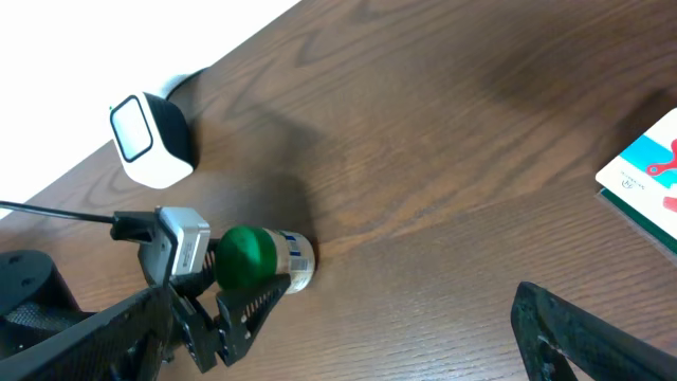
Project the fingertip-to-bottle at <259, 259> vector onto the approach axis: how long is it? 17.2 cm
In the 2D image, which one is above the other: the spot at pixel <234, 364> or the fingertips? the fingertips
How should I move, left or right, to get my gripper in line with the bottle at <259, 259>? left
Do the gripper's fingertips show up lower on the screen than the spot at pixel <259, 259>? yes
